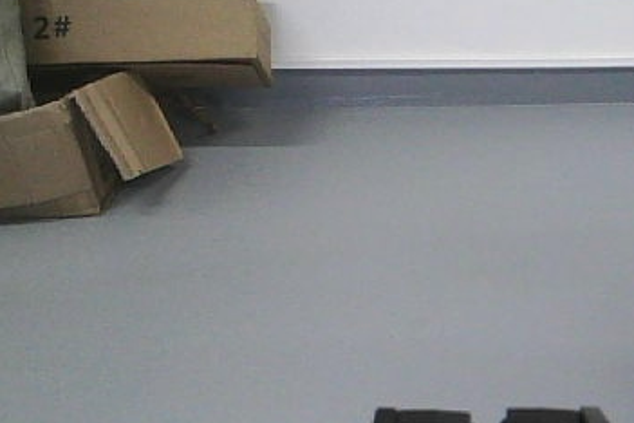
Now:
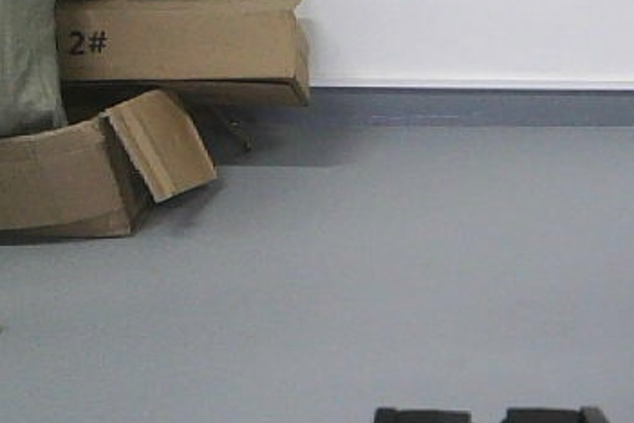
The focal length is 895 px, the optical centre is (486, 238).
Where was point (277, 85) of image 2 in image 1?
[240, 66]
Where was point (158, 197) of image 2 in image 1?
[126, 177]
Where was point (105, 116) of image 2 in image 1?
[72, 97]
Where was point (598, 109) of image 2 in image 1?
[554, 86]
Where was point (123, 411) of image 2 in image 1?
[100, 376]
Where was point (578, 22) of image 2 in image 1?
[533, 2]
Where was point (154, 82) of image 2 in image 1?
[119, 64]
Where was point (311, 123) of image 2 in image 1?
[275, 105]
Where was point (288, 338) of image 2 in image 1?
[257, 306]
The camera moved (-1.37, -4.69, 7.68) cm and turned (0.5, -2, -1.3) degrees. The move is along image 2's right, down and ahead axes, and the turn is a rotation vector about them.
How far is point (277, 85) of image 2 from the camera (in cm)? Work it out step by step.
Same point in image 1: (240, 66)
Lens distortion: small
Without the rotation = (240, 66) rotated by (-0.5, 2, 1.3) degrees = (277, 70)
Parallax in y = 70 − 85 = -15 px
Pixels from centre = 70 − 238 = -168 px
Depth = (focal length × move down − pixels from centre × move ahead) / parallax = (895 × (-4.69) − (-168) × 7.68) / (-15) = (-4197.55 − (-1290.24)) / (-15) = -2907.31 / (-15) = 193.8 cm
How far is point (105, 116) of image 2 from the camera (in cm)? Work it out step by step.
Same point in image 1: (72, 97)
Lens distortion: small
Without the rotation = (72, 97) rotated by (-0.5, 2, 1.3) degrees = (113, 98)
Parallax in y = 98 − 116 = -18 px
Pixels from centre = 98 − 238 = -140 px
Depth = (focal length × move down − pixels from centre × move ahead) / parallax = (895 × (-4.69) − (-140) × 7.68) / (-18) = (-4197.55 − (-1075.2)) / (-18) = -3122.35 / (-18) = 173.5 cm
